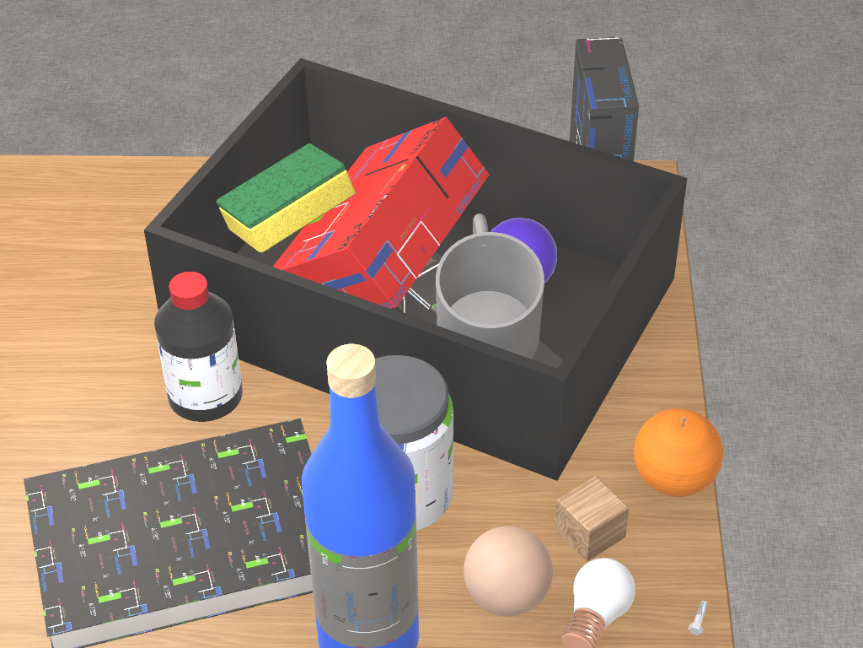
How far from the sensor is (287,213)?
4.654 feet

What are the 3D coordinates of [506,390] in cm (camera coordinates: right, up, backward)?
(5.8, -5.2, -131.6)

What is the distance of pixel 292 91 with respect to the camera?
60.79 inches

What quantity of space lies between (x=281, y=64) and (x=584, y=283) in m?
1.45

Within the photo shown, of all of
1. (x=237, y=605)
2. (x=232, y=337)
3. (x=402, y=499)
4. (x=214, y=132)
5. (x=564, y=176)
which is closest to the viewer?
(x=402, y=499)

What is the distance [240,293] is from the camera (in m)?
1.39

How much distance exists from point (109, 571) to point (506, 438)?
328mm

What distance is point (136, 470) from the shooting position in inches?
52.84

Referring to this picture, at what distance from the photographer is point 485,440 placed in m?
1.37

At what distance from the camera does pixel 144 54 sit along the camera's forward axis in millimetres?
2880

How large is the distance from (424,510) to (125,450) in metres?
0.26

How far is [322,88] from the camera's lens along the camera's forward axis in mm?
1557

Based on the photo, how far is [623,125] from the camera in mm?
1451

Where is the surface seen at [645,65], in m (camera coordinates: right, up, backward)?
(0.362, 0.436, -2.845)

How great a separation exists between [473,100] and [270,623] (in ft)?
5.37

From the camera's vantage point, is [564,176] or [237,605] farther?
[564,176]

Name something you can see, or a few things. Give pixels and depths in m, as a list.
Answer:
- bottle (198,350): 1.348 m
- ball (508,571): 1.228 m

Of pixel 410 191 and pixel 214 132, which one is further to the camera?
pixel 214 132
